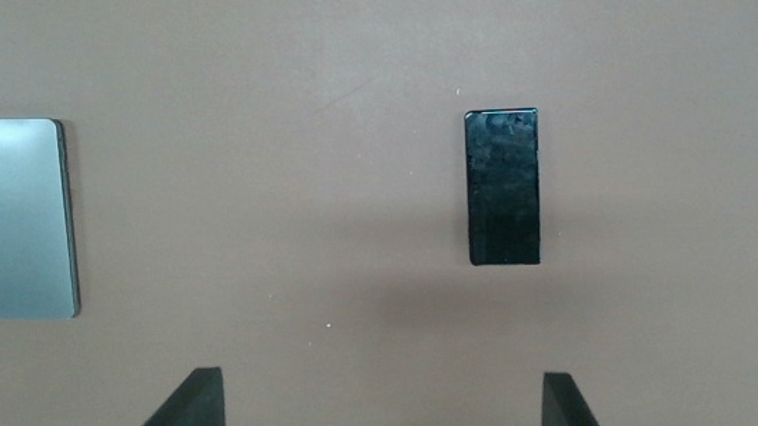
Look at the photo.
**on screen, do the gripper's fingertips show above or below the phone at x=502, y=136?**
below

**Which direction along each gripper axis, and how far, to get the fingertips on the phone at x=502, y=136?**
right: 92 mm, then up: 66 mm, then forward: 384 mm

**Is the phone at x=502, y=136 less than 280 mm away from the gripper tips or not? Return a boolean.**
false

